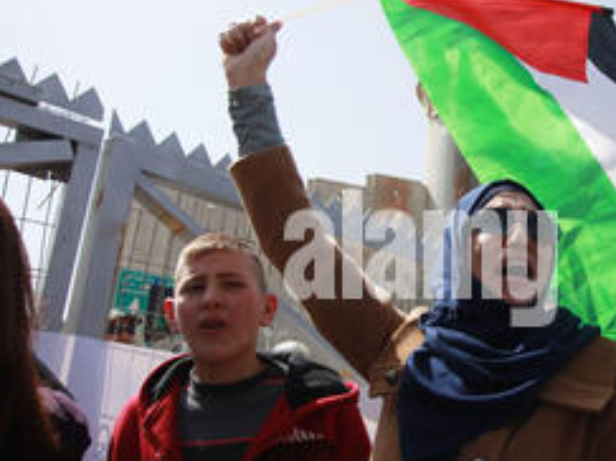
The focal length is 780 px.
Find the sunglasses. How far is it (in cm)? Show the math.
Location: (515, 221)
Endpoints: (475, 214), (548, 226)
Size in the image = sqrt((548 - 475)^2 + (226 - 214)^2) = 74 px
Actual size: about 12.6 cm
Distance = focal length * actual size / size in the image = 780 * 12.6 / 74 = 132.8 cm
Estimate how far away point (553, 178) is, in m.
1.88
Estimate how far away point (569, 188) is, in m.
1.86
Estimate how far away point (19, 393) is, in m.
0.99
